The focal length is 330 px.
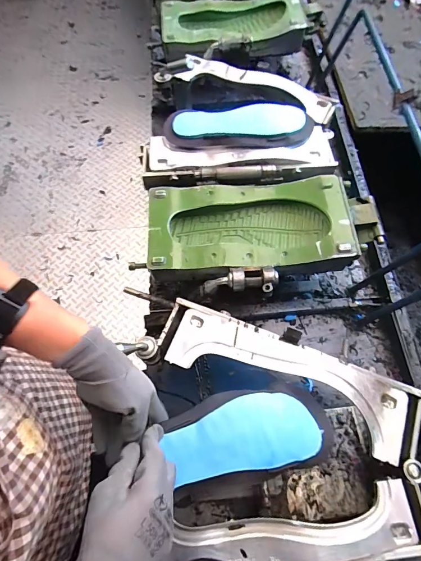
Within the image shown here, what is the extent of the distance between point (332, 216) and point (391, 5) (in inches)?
41.31

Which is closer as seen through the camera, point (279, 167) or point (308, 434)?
point (308, 434)

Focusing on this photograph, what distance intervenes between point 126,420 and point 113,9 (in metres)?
2.66

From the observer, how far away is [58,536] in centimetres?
46.4

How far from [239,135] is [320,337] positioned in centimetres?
42.5

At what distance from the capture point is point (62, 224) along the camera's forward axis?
5.063 ft

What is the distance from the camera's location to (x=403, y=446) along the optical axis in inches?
18.23

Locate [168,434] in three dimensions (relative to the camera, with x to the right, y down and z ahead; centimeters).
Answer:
(-5.5, 19.8, 42.8)

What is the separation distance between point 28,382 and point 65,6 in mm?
2569

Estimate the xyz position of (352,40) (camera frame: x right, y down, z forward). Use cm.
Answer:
(43.8, -74.1, 101.0)

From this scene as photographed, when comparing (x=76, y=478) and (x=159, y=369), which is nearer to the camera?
(x=76, y=478)

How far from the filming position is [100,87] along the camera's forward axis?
193.3 cm

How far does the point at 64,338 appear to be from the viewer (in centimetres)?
36.7

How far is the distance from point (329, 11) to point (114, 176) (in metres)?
1.10

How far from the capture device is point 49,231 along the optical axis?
153.5 cm

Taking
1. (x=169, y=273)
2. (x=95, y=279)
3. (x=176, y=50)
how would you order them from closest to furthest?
(x=169, y=273)
(x=176, y=50)
(x=95, y=279)

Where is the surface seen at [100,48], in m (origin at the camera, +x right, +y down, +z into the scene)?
(-0.672, -1.413, 2.004)

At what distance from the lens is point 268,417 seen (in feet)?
1.42

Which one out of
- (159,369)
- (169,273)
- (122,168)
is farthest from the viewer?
(122,168)

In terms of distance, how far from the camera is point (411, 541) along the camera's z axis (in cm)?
40.4

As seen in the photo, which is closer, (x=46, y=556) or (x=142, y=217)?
(x=46, y=556)

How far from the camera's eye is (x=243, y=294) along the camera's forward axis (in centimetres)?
68.4

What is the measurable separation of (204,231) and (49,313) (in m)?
0.33
